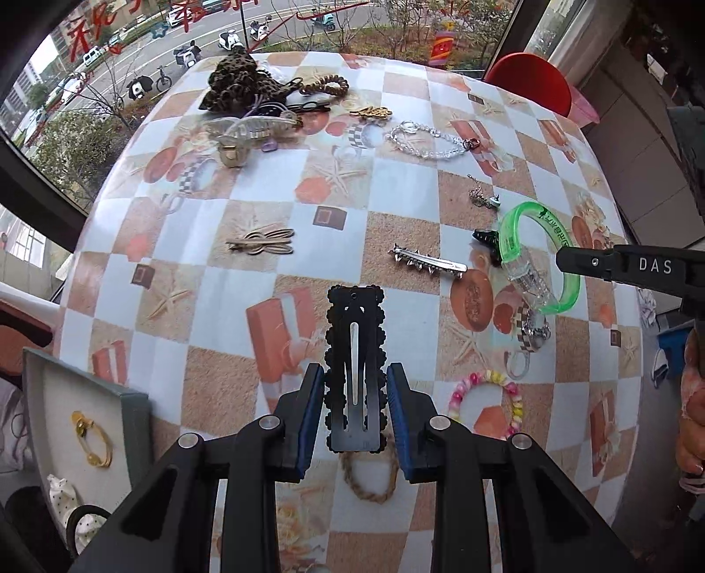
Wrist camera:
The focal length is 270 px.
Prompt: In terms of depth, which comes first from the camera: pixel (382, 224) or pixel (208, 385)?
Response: pixel (208, 385)

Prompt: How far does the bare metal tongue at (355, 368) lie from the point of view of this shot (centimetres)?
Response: 11.3

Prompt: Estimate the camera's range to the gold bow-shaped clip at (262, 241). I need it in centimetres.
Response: 20.5

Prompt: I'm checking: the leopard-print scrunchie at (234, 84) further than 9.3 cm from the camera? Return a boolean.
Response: true

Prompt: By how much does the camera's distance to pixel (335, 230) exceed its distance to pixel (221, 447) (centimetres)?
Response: 15.1

